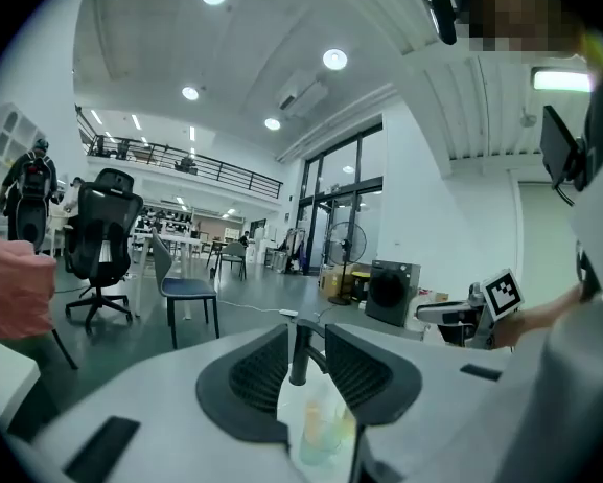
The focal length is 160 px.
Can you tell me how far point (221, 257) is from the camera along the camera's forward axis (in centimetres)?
277.8

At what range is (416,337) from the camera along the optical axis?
1410 millimetres

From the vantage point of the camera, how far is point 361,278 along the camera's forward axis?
270.4 cm

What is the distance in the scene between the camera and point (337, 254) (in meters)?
4.018

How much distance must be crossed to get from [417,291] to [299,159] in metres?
5.698

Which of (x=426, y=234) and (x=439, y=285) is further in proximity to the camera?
(x=426, y=234)

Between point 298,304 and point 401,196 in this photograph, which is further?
point 401,196

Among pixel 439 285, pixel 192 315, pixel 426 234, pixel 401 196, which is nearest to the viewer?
pixel 192 315

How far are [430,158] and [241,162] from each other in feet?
19.494

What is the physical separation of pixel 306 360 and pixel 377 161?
4.211 meters

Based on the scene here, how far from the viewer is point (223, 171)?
506.3 cm

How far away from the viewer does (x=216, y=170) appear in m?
4.980

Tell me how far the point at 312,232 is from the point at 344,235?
122.6 centimetres

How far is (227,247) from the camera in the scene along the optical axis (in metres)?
2.737

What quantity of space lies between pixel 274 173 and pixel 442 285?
21.565 feet

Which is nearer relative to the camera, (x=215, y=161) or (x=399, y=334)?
(x=399, y=334)

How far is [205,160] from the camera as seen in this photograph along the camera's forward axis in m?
4.976

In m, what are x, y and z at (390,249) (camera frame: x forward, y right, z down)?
(2.666, 1.636, 0.135)

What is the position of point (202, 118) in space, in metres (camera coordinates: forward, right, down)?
(4.313, -3.552, -4.429)

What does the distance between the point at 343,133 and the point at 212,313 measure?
5.107m

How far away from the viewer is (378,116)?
3.112 metres

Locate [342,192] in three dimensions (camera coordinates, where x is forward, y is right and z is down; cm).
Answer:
(405.2, 108.3, -130.8)

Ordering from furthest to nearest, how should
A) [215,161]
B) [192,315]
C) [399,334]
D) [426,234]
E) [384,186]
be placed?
[215,161] → [384,186] → [426,234] → [399,334] → [192,315]
